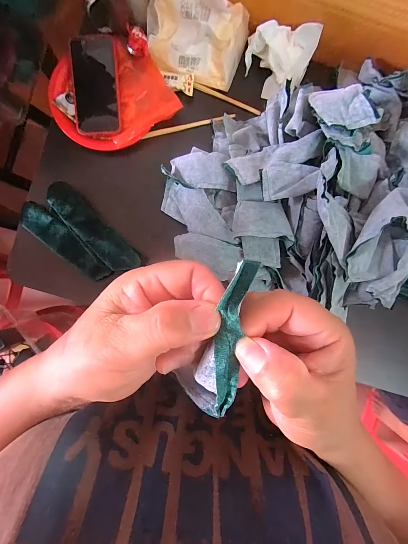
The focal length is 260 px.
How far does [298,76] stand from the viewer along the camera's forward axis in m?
0.425

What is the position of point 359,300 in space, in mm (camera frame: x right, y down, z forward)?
(213, 39, 356)

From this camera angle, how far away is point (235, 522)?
148mm

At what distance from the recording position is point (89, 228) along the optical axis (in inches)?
15.25

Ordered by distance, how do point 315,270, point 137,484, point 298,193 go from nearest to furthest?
point 137,484
point 298,193
point 315,270

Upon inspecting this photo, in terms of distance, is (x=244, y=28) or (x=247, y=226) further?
(x=244, y=28)

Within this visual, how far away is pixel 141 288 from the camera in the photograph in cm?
14.7

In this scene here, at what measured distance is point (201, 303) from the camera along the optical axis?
0.135 m

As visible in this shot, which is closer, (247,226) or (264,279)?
(247,226)

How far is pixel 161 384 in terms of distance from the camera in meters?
0.207

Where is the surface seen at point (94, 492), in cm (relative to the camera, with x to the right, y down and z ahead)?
(-6.0, 12.1, 14.2)

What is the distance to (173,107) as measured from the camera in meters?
0.400

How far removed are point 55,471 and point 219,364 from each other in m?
0.109

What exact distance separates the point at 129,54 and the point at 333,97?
0.307 m

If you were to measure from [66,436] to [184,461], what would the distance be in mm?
76

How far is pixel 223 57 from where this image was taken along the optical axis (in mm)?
382

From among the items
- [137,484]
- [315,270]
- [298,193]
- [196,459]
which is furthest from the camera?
[315,270]

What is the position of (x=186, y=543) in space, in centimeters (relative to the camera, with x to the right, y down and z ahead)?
(-1.0, 14.6, 13.9)

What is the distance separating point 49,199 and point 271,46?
40.2 centimetres

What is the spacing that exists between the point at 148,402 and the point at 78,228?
0.292 metres

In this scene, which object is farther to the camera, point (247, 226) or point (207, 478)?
point (247, 226)

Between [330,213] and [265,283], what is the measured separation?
15.6 centimetres

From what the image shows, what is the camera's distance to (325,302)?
36.6cm
